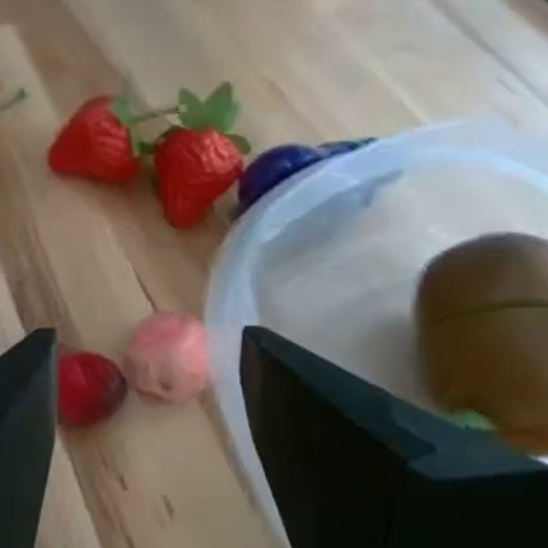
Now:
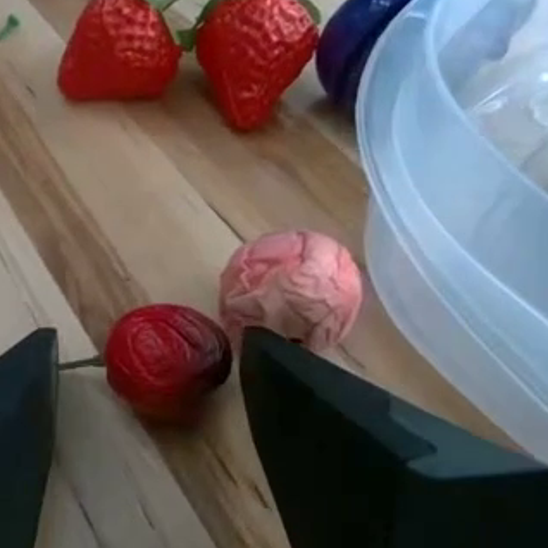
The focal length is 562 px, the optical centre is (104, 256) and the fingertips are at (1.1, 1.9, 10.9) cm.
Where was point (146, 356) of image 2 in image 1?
[73, 383]
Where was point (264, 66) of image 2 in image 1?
[196, 186]
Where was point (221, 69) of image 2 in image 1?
[167, 179]
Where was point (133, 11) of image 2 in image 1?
[110, 126]
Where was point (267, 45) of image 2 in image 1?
[202, 172]
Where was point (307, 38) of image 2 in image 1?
[232, 171]
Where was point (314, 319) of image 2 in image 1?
[178, 377]
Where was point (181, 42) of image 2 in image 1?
[141, 152]
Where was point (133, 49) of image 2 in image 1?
[104, 152]
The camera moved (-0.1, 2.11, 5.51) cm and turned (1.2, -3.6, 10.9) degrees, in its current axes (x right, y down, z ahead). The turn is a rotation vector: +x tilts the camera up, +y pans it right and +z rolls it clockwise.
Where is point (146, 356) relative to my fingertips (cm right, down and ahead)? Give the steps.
Match in image 1: (73, 383)
Lens distortion: small
With the camera's turn undone = (73, 383) rotated by (-1.2, 3.6, -10.9) degrees = (134, 396)
Disparity in y = 396 − 356 = 40 px
Pixels from centre = 396 − 256 = 140 px
Depth = (focal length × move down − pixels from centre × move ahead) ÷ disparity = (562 × 2.11 − 140 × 5.51) ÷ 40 = (1185.82 − 771.4) ÷ 40 = 414.42 ÷ 40 = 10.4 cm
Right of the camera = (x − centre x) × depth ÷ focal length = (146 − 104) × 10.4 ÷ 562 = 0.8 cm
Down from the camera = (y − centre y) × depth ÷ focal length = (356 − 256) × 10.4 ÷ 562 = 1.9 cm
Offset = (right, down, depth) − fingertips = (0.8, 1.9, 10.4) − (1.1, 1.9, 10.9) = (-0.3, 0.0, -0.5) cm
Between the fingers? yes
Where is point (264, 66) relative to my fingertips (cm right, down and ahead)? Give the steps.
Match in image 1: (196, 186)
Lens distortion: small
With the camera's turn undone = (196, 186) rotated by (-1.2, 3.6, -10.9) degrees = (218, 177)
Disparity in y = 177 − 66 = 111 px
Pixels from centre = 177 − 256 = -79 px
Depth = (focal length × move down − pixels from centre × move ahead) ÷ disparity = (562 × 2.11 − (-79) × 5.51) ÷ 111 = (1185.82 − (-435.29)) ÷ 111 = 1621.11 ÷ 111 = 14.6 cm
Right of the camera = (x − centre x) × depth ÷ focal length = (264 − 104) × 14.6 ÷ 562 = 4.2 cm
Down from the camera = (y − centre y) × depth ÷ focal length = (66 − 256) × 14.6 ÷ 562 = -4.9 cm
Offset = (right, down, depth) − fingertips = (4.2, -4.9, 14.6) − (1.1, 1.9, 10.9) = (3.1, -6.8, 3.7) cm
Between the fingers? no
